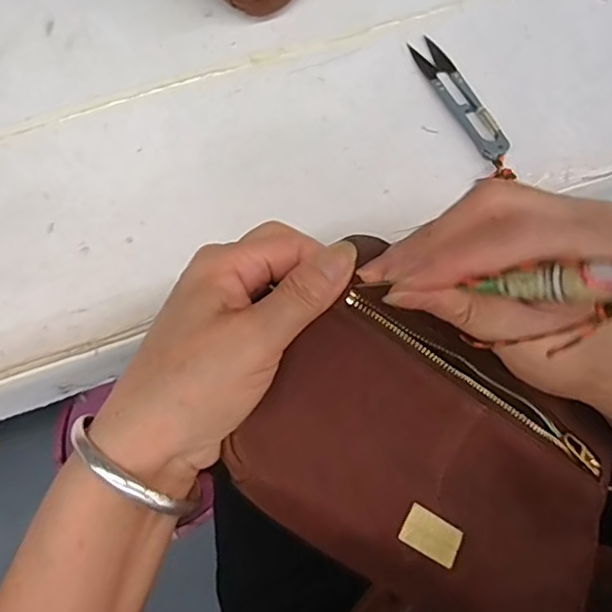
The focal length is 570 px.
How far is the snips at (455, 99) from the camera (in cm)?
37.5
